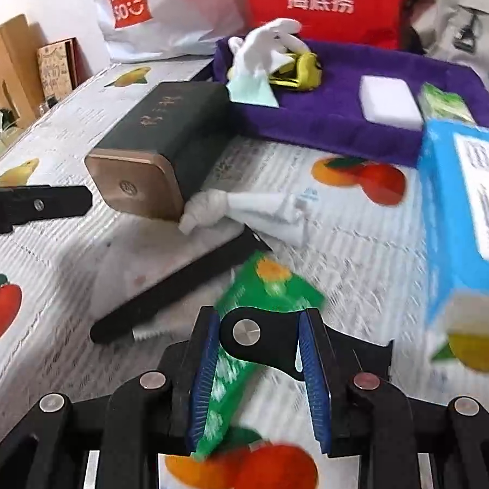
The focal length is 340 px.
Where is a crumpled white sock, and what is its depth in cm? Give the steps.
Location: (252, 204)
Edge pixels: (183, 207), (305, 221)
Apparent span = sqrt((305 - 183)^2 + (221 - 207)^2) = 123 px
Actual span ≈ 9.2 cm
Depth = focal length * actual span / apparent span = 340 * 9.2 / 123 = 25.4 cm
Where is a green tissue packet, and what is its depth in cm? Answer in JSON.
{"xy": [280, 291], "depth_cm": 20.2}
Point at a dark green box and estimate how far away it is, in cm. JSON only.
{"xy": [160, 144], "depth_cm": 22.8}
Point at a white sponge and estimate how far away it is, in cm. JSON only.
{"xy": [388, 100], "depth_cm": 29.7}
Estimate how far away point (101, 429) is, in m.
0.062
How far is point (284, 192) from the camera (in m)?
0.276
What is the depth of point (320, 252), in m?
0.235
